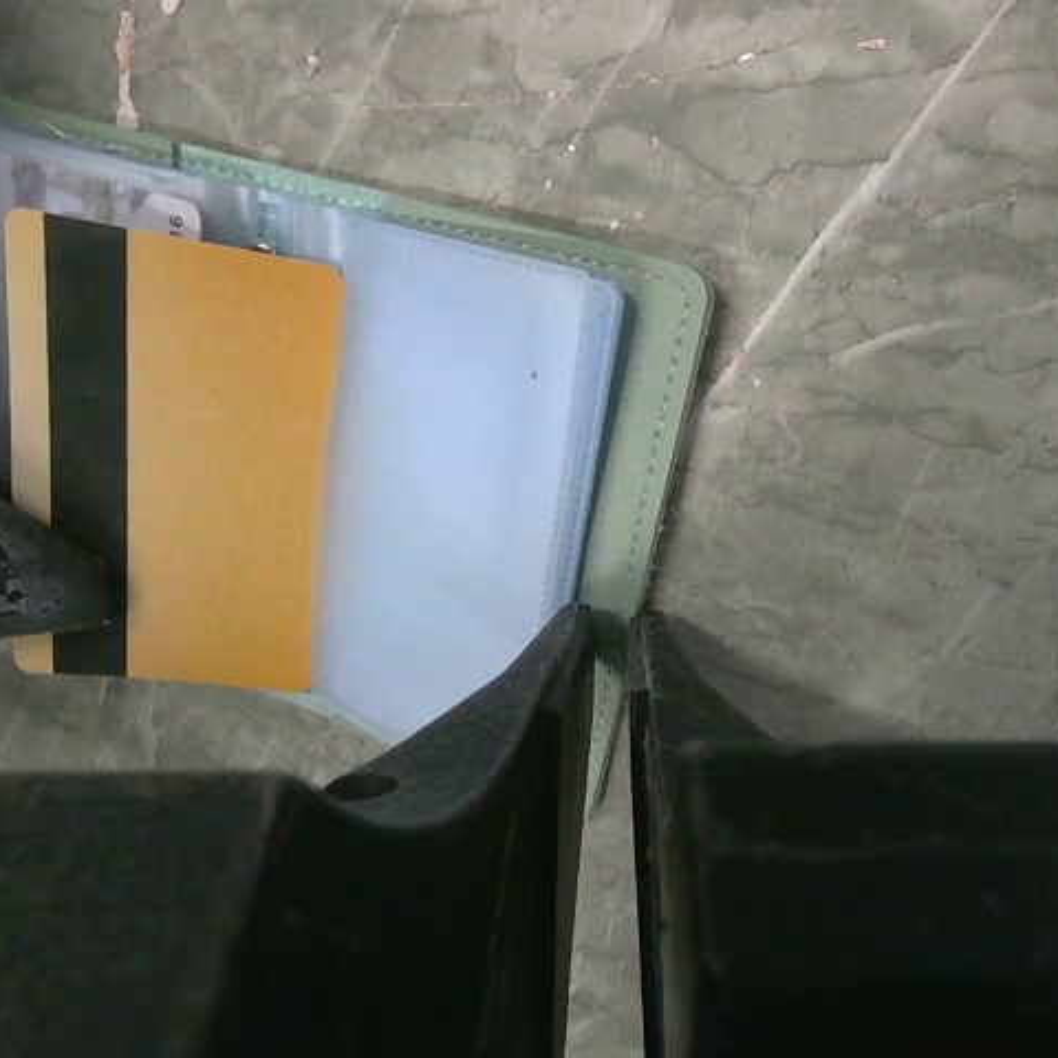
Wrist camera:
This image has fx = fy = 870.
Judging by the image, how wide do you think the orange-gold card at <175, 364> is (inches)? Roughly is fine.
I'd say 2 inches.
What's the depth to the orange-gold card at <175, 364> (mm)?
The depth is 149 millimeters.
